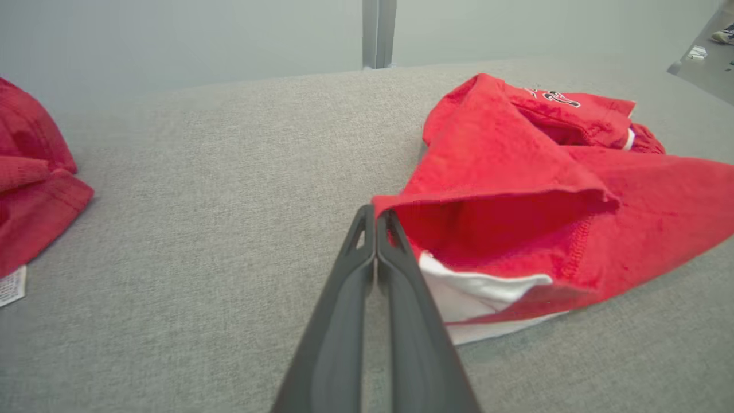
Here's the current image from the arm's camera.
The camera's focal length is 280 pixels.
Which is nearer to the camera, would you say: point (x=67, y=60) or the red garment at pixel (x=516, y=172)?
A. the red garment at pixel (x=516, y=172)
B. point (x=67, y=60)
A.
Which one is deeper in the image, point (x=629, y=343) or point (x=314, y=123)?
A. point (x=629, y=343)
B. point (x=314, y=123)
B.
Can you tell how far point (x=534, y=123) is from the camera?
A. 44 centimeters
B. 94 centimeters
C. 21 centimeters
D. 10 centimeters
C.
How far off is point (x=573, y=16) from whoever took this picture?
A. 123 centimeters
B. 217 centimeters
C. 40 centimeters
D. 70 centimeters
D.
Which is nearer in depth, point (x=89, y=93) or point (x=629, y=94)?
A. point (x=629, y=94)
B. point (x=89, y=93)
A.
